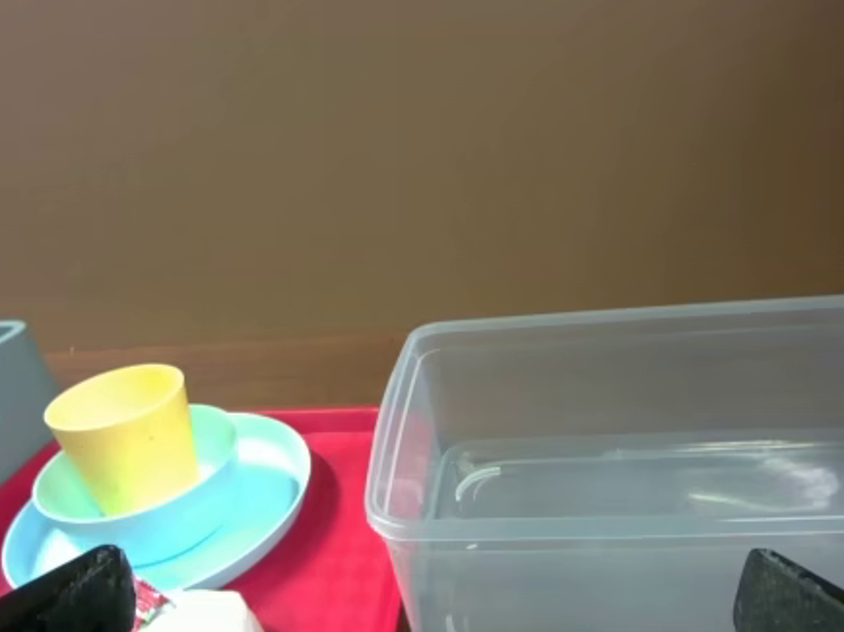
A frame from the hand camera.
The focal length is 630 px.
I need to know which of the blue plate seen at (274, 456) and the bowl seen at (158, 532) is closer to the gripper fingertips. the bowl
Determine how far the end effector tips are from the yellow cup seen at (119, 417). In centimetres, please. about 31.9 cm
